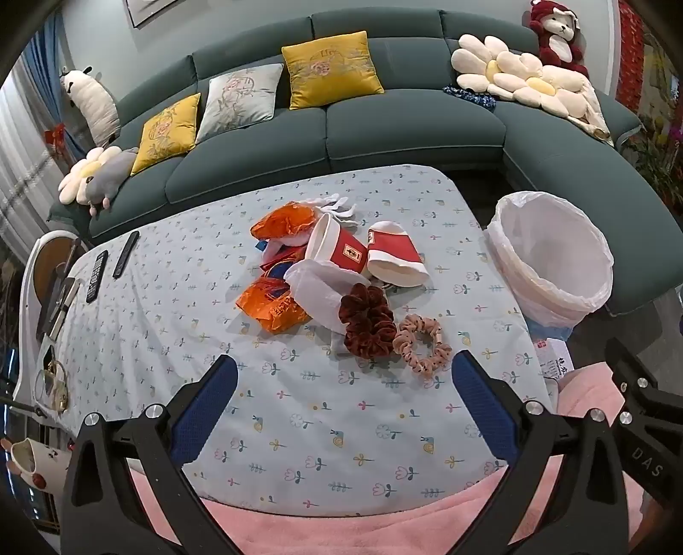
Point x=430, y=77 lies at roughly 997 millimetres from the camera.
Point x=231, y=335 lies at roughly 345 millimetres from the camera.
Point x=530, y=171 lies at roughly 647 millimetres from the camera.
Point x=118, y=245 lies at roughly 566 millimetres from the camera.
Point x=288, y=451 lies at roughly 243 millimetres from the camera.
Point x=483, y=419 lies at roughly 79 millimetres from the camera.
